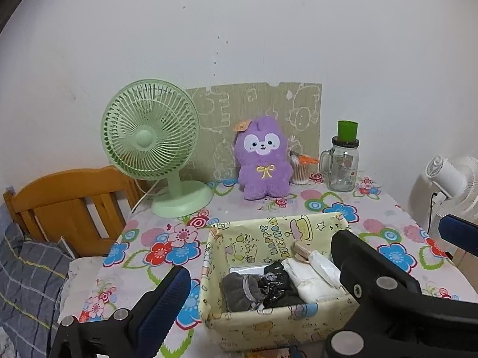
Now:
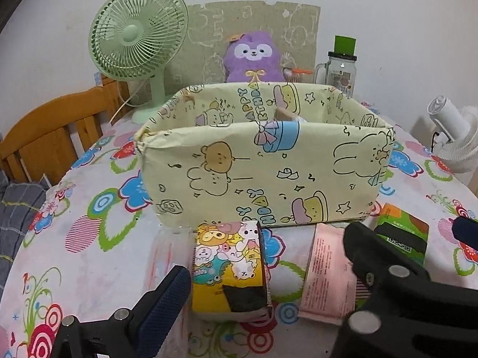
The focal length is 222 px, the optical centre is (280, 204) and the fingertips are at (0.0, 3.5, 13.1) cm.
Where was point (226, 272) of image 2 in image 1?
out of view
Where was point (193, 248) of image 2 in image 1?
out of view
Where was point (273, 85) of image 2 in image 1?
[289, 220]
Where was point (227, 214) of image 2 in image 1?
[267, 344]
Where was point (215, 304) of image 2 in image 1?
out of view
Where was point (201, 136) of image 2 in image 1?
[253, 320]
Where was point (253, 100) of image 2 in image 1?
[273, 233]
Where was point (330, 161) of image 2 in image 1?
[338, 315]
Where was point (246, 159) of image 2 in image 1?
[282, 325]
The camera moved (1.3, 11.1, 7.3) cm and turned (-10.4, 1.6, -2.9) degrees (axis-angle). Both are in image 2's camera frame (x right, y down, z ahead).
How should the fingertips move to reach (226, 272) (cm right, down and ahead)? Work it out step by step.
In image 1: out of view, so can't triangulate
Depth by eye ≈ 13.6 cm
Right of the camera ≈ -3.5 cm
Down from the camera ≈ 4.4 cm
From the fingertips = (right, down, depth) - fingertips = (-3.5, 4.4, 13.6) - (0.0, 3.5, 13.1) = (-3.5, 0.9, 0.5) cm
Between the fingers? maybe
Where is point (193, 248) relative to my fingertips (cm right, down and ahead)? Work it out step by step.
In image 1: out of view, so can't triangulate
Depth by eye ≈ 15.0 cm
Right of the camera ≈ -6.3 cm
Down from the camera ≈ 3.1 cm
From the fingertips = (right, down, depth) - fingertips = (-6.3, 3.1, 15.0) - (0.0, 3.5, 13.1) = (-6.3, -0.4, 1.9) cm
Between the fingers? no
